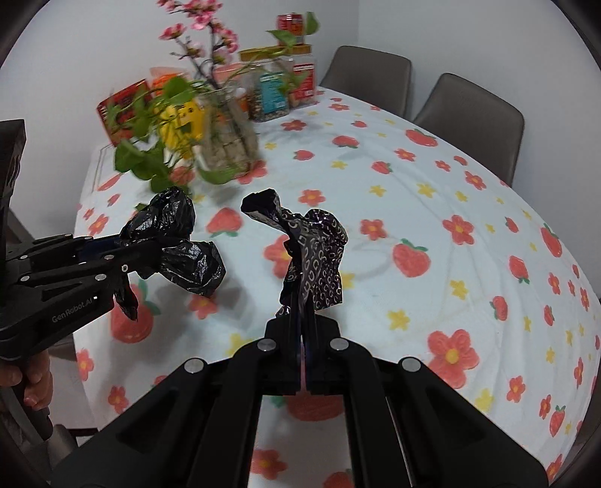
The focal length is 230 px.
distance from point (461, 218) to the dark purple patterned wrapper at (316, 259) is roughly 28.7 centimetres
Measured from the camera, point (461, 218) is 28.3 centimetres away.
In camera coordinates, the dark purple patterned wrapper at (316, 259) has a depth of 11.9 centimetres.
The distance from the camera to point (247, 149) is 32.2 centimetres.
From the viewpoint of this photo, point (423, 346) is 18.6 centimetres away.
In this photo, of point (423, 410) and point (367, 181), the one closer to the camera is point (423, 410).
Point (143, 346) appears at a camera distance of 18.8 centimetres.
